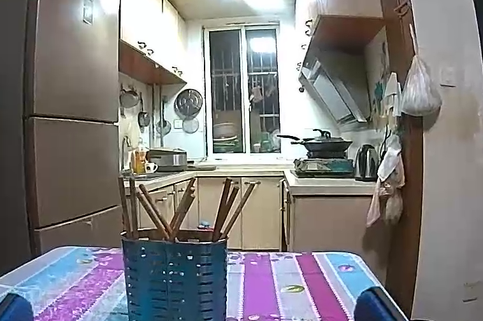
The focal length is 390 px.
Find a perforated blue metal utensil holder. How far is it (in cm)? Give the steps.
Pixel: (176, 282)
Edges: (126, 285), (225, 282)
Apparent span = √((225 − 126)² + (285 − 282)²) = 99 px
True span ≈ 14.0 cm
Depth = focal length × true span ÷ apparent span = 390 × 14.0 ÷ 99 = 55.2 cm
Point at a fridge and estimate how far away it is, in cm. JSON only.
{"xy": [31, 30], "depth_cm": 108.8}
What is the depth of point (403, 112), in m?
1.516
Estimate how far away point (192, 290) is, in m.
0.516
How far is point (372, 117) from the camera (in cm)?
226.2
